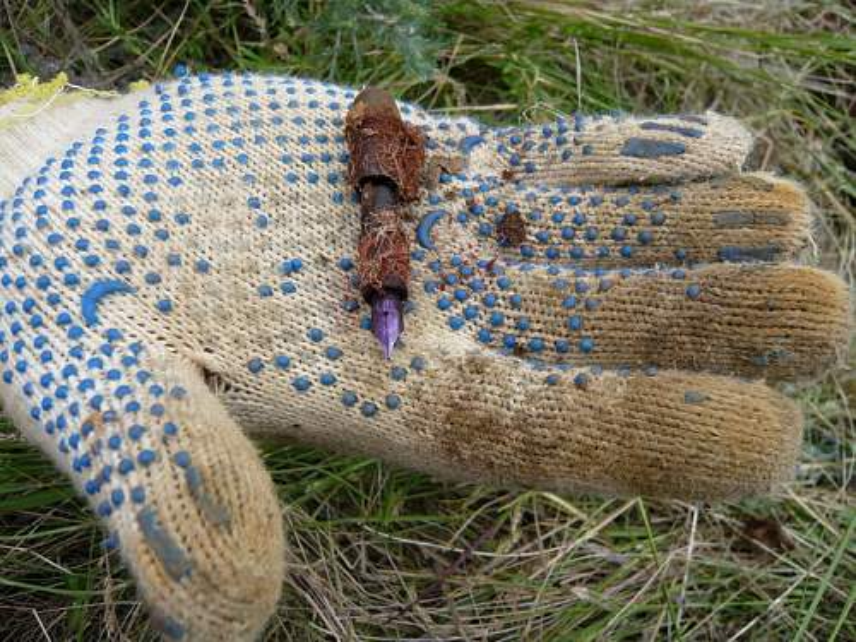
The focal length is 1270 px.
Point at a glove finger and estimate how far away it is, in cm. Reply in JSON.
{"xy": [666, 317], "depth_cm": 28.2}
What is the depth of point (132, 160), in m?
0.286
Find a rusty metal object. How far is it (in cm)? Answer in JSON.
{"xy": [382, 204], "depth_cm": 28.7}
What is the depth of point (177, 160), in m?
0.288
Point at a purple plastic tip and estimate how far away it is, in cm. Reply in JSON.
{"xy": [387, 322], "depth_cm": 27.8}
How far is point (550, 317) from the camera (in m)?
0.290
